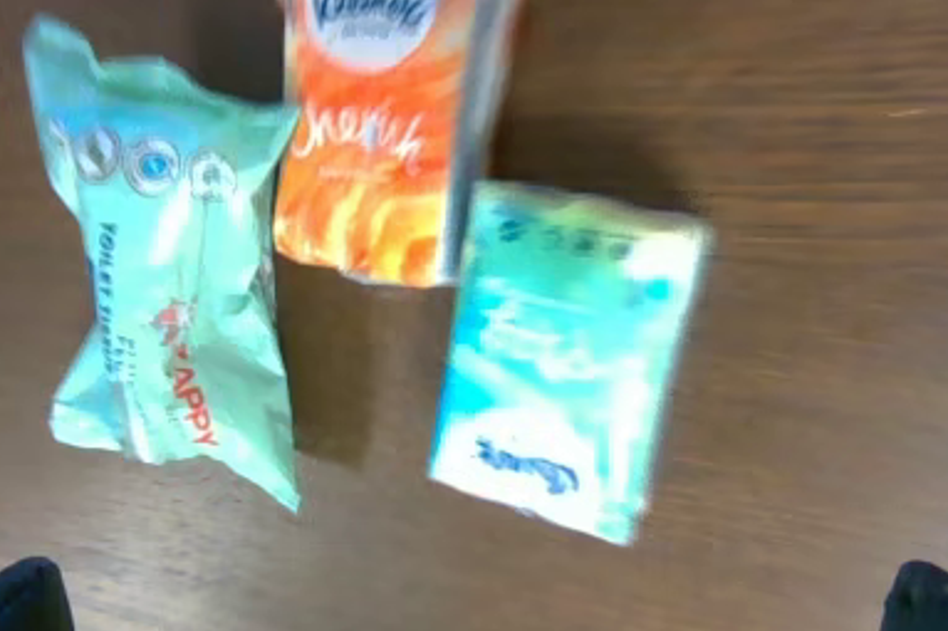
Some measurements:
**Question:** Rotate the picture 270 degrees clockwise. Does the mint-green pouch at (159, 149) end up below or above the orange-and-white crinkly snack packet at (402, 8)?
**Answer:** below

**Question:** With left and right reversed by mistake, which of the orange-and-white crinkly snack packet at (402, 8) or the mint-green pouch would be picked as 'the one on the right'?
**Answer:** the mint-green pouch

